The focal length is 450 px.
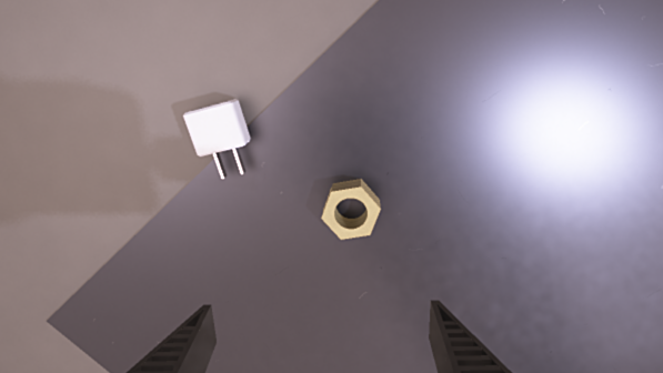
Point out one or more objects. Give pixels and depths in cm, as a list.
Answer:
- plug (218, 131): 26.8 cm
- nut (345, 223): 28.8 cm

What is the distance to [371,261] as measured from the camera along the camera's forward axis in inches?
12.05

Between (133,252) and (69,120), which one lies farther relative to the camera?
(133,252)

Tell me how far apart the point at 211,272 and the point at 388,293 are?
0.123 meters

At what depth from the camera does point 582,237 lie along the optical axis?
291 mm

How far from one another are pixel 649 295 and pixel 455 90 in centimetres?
19.5

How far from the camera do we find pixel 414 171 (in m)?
0.285

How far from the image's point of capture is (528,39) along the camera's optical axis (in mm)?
256

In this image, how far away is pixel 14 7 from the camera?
10.65 inches

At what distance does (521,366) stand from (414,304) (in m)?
0.093

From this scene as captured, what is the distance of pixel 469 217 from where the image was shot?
292 millimetres

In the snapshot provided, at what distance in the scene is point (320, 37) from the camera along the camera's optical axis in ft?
0.868

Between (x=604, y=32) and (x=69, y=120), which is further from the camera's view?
(x=69, y=120)

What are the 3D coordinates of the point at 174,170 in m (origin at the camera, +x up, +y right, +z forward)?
(0.011, -0.102, 0.296)

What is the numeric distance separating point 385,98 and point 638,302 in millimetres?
221

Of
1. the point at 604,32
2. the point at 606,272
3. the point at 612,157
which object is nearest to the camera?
the point at 604,32

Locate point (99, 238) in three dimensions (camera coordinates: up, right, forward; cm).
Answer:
(-3.6, -16.0, 31.5)

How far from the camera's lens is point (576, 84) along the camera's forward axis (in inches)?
10.33
